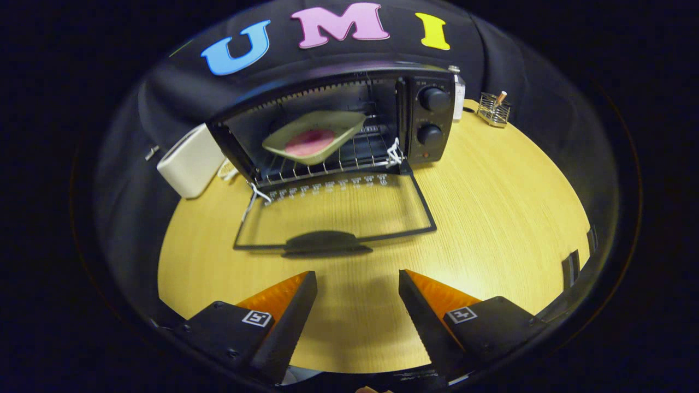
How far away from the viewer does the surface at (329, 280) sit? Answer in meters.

0.198

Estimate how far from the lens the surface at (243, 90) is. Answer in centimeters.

13.7

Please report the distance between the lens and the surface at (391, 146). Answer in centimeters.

23.5

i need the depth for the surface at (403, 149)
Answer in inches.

9.7

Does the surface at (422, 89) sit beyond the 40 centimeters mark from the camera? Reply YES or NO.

NO

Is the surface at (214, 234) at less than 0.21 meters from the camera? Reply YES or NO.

NO

